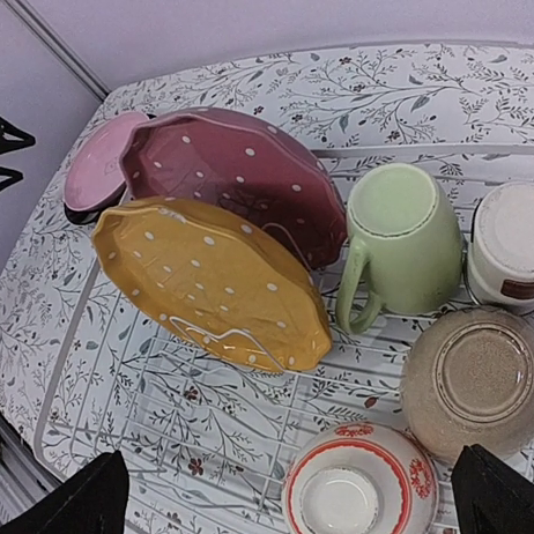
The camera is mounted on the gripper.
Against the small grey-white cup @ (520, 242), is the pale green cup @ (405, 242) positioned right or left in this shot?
Left
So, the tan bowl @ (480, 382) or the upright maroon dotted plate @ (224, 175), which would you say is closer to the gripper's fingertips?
The tan bowl
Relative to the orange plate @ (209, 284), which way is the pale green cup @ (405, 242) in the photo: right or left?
Right
